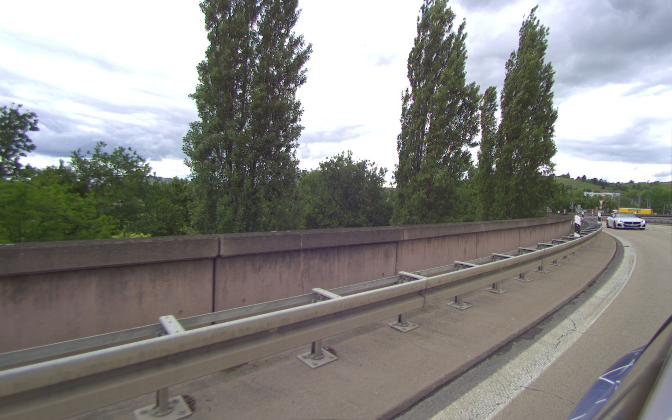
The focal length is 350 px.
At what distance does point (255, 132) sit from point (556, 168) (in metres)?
22.8

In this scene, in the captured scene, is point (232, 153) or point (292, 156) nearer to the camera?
point (232, 153)

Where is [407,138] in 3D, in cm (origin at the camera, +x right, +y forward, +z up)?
(468, 2127, 400)

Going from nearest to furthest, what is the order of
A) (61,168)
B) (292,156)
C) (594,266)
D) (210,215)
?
(594,266)
(210,215)
(292,156)
(61,168)

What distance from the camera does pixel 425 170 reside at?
1940 cm

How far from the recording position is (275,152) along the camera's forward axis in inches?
581

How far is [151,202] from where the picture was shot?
27.2m

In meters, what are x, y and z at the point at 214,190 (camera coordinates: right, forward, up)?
(-4.58, 13.63, 0.59)

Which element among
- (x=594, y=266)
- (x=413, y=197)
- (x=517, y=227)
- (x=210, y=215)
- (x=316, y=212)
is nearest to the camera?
(x=594, y=266)

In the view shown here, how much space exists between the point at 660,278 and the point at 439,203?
1164cm

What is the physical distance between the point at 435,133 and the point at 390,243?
15001 millimetres

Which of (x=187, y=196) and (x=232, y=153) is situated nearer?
(x=232, y=153)

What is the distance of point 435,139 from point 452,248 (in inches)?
536

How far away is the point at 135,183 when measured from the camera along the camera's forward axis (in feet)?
76.5

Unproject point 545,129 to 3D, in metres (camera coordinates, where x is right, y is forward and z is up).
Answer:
(15.93, 25.83, 5.47)

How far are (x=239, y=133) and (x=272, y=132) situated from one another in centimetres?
116

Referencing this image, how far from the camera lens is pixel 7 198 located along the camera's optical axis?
44.7 feet

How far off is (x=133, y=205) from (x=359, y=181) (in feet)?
63.8

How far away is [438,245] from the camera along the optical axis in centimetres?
642

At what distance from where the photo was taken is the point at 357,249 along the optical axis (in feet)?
16.1

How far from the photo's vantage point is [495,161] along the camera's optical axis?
89.7ft

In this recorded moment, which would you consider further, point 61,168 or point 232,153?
point 61,168

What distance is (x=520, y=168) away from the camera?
24.9 m
